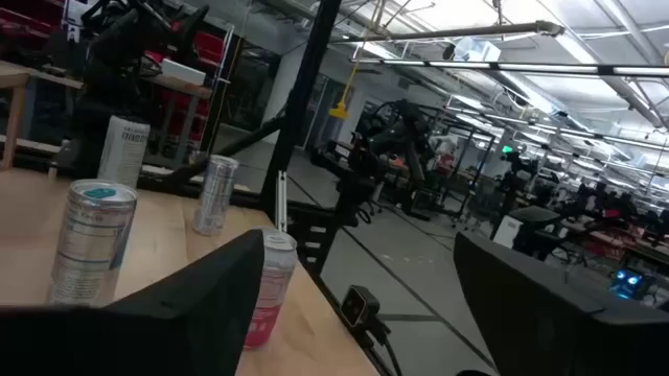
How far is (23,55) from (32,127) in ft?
1.96

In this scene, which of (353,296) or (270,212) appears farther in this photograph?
(270,212)

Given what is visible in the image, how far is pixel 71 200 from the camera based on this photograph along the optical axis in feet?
0.94

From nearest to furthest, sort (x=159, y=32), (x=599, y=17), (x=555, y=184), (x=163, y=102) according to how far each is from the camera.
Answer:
(x=159, y=32)
(x=163, y=102)
(x=599, y=17)
(x=555, y=184)

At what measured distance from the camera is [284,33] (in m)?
4.77

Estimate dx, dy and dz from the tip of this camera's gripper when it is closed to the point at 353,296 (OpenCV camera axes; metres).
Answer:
(0.014, 0.128, 0.367)

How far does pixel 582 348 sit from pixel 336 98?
487.2 cm

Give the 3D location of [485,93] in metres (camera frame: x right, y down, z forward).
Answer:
(2.141, -1.411, 4.847)

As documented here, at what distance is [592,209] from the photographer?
164.05 inches

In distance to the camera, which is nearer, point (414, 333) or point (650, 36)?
point (414, 333)

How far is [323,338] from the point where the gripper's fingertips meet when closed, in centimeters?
37.0

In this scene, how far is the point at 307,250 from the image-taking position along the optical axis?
3.015ft

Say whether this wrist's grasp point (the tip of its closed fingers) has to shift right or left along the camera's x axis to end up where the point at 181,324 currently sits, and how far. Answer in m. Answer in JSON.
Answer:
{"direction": "left", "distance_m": 0.037}

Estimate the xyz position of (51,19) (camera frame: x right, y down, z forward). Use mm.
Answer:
(-2612, -1579, 3074)

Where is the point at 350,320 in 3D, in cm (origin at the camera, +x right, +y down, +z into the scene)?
(1.9, 18.0, 47.2)

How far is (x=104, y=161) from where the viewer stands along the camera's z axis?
54.8 cm

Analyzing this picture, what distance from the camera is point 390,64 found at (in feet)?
15.93

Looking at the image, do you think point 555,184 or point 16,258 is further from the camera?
point 555,184

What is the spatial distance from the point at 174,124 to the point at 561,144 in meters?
4.99

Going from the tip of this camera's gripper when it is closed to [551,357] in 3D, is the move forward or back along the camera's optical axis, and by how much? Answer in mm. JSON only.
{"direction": "back", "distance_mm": 42}

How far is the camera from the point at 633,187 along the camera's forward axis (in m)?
4.27

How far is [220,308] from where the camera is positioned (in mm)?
73

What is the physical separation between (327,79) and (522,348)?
16.040ft

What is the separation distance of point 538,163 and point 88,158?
5.08 metres

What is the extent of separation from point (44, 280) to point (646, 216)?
17.522 feet

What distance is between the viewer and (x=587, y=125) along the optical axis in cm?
477.8

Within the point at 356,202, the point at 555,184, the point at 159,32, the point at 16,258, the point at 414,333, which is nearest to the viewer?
the point at 16,258
